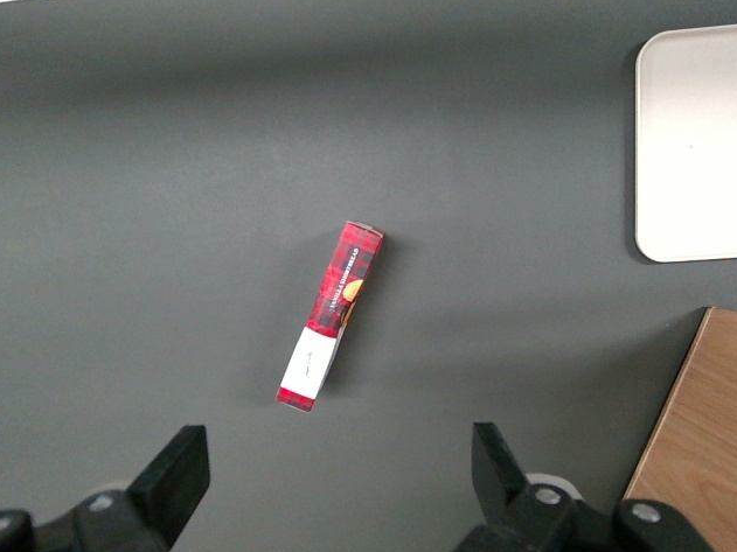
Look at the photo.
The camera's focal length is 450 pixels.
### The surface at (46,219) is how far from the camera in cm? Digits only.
56

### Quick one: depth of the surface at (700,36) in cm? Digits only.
50

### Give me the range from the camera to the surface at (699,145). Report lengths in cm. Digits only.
52

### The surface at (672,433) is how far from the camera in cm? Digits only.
53

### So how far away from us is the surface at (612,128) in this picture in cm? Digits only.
52

